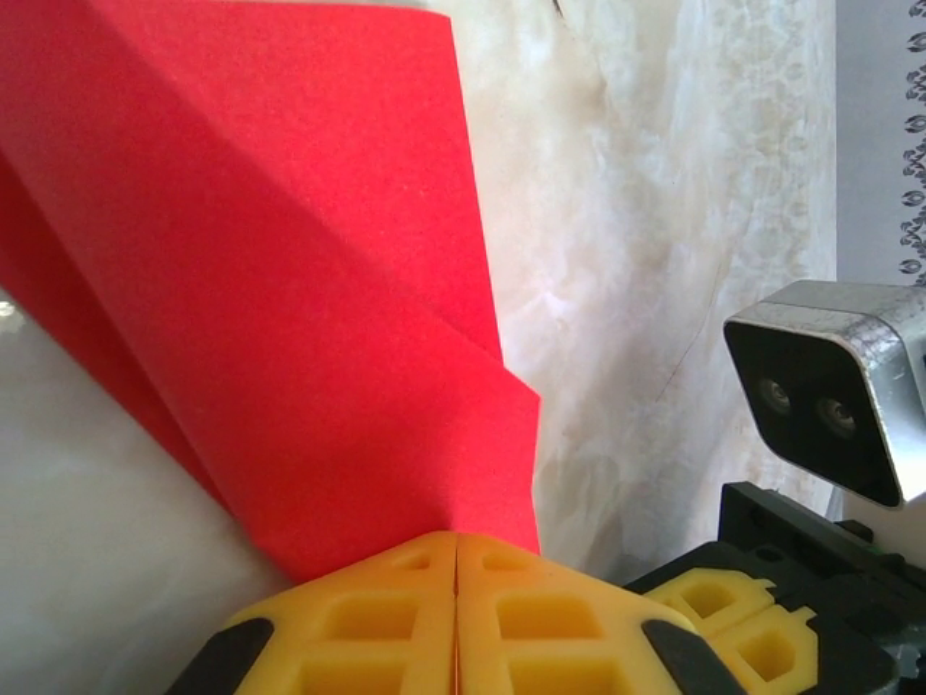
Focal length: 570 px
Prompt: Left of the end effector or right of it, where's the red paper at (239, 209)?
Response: left

